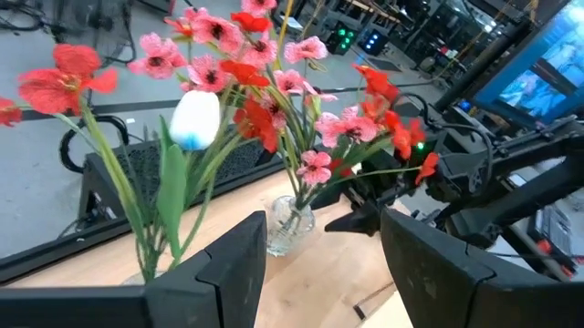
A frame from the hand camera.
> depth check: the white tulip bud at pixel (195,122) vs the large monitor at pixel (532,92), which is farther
It would be the large monitor.
